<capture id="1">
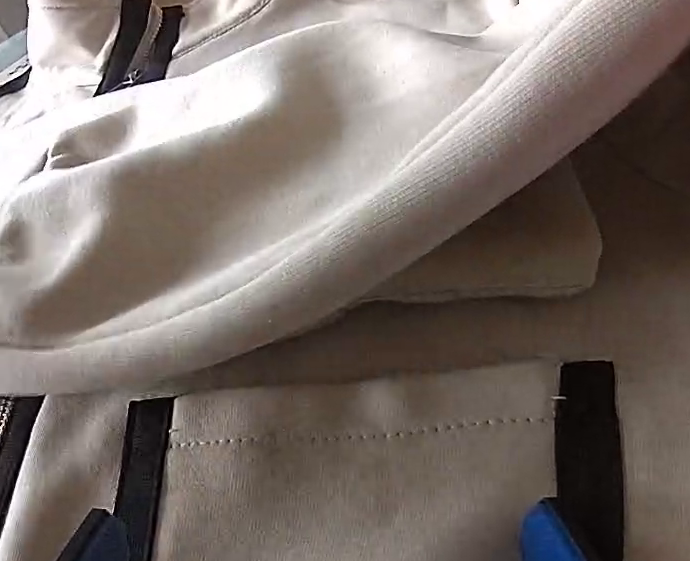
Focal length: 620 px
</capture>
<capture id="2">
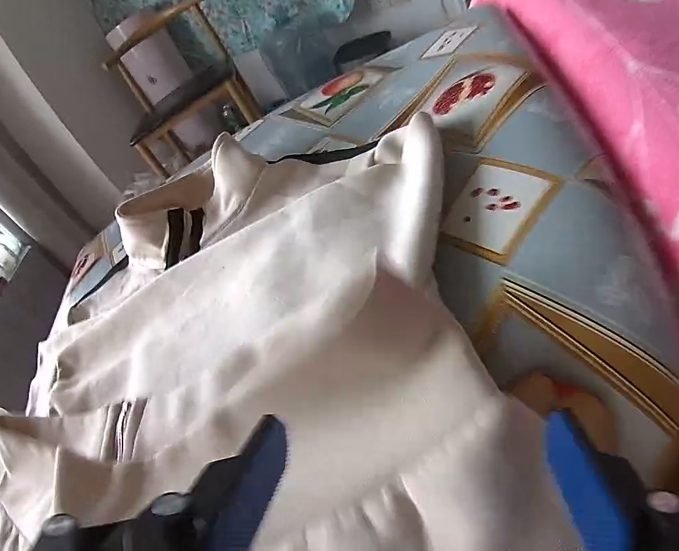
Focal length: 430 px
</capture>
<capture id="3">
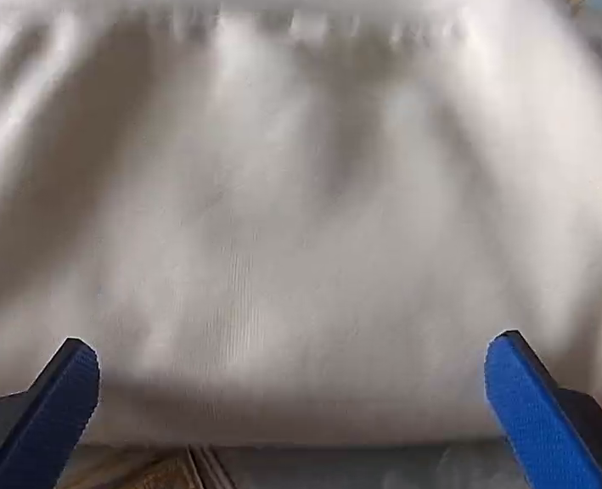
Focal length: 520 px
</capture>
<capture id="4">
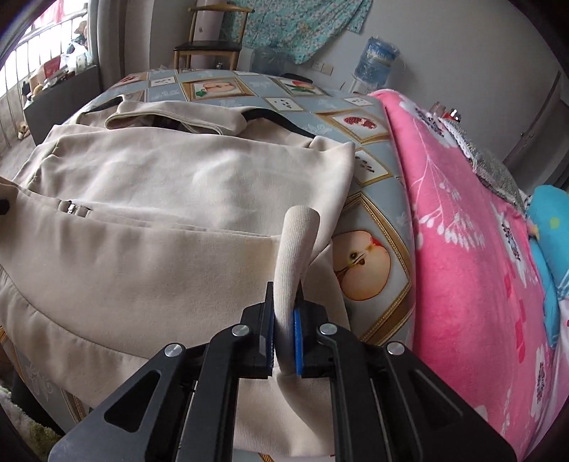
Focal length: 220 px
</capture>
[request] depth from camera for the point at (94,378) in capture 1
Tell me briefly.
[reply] 151 mm or so.
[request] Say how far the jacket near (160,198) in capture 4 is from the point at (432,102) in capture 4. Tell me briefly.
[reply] Best guess: 2173 mm.
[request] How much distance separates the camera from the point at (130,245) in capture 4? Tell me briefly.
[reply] 125 mm, roughly.
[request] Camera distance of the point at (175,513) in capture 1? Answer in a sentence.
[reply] It's 139 mm away.
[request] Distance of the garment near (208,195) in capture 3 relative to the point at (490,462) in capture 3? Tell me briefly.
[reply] Approximately 117 mm.
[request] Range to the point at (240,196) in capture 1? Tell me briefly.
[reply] Looks like 162 mm.
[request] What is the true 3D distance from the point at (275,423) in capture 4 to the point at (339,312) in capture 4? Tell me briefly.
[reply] Estimated: 88 mm.
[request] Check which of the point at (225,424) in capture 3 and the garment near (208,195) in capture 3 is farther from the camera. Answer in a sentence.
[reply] The garment near (208,195) in capture 3 is more distant.
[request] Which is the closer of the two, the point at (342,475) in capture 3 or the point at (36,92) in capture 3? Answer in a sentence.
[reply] The point at (342,475) in capture 3 is closer to the camera.
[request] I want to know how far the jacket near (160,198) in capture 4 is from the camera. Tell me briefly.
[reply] Somewhere near 171 mm.
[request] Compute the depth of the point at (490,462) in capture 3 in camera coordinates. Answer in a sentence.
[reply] The depth is 138 mm.
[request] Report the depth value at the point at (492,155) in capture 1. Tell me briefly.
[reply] 113 mm or so.
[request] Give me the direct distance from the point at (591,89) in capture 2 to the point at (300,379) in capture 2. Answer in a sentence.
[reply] My estimate is 302 mm.
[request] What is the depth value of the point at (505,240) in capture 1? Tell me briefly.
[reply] Somewhere near 146 mm.
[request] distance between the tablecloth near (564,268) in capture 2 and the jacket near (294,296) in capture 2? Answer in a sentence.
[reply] I get 152 mm.
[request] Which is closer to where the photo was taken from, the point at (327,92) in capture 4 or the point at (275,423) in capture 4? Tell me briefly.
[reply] Should be the point at (275,423) in capture 4.
